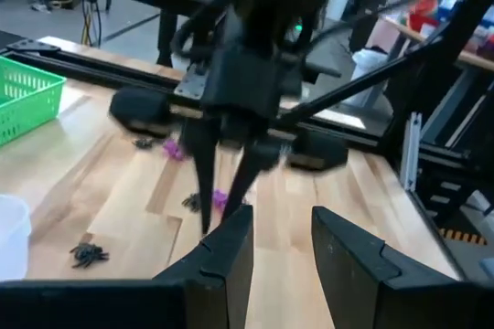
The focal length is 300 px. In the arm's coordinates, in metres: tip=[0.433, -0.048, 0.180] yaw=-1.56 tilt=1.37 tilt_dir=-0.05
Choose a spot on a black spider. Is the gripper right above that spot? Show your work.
Black spider: at (88, 252)
Where the gripper would land: below the picture
Gap right in the picture ≈ -0.121 m
Gap up in the picture ≈ 0.105 m
Picture right, in the arm's axes = (cos(yaw), sin(yaw)) = (cos(-1.56), sin(-1.56)) = (0.011, -1.000)
Picture up, in the arm's axes = (-sin(yaw), cos(yaw)) = (1.000, 0.011)
Move = gap right × picture right + gap up × picture up = -0.121 × (0.011, -1.000) + 0.105 × (1.000, 0.011) = (0.104, 0.122) m
Goal = tip + move = (0.433, -0.048) + (0.104, 0.122) = (0.537, 0.074) m
Length of the move = √(0.104² + 0.122²) = 0.160 m
Lined up (within 0.02 m)? 0.160 ≥ 0.02, so no
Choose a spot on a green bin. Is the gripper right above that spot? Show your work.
Green bin: at (13, 111)
Where the gripper would land: below the picture
Gap right in the picture ≈ -0.267 m
Gap up in the picture ≈ 0.240 m
Picture right, in the arm's axes = (cos(yaw), sin(yaw)) = (cos(-1.56), sin(-1.56)) = (0.011, -1.000)
Picture up, in the arm's axes = (-sin(yaw), cos(yaw)) = (1.000, 0.011)
Move = gap right × picture right + gap up × picture up = -0.267 × (0.011, -1.000) + 0.240 × (1.000, 0.011) = (0.237, 0.270) m
Goal = tip + move = (0.433, -0.048) + (0.237, 0.270) = (0.670, 0.222) m
Length of the move = √(0.237² + 0.270²) = 0.359 m
Lined up (within 0.02 m)? 0.359 ≥ 0.02, so no
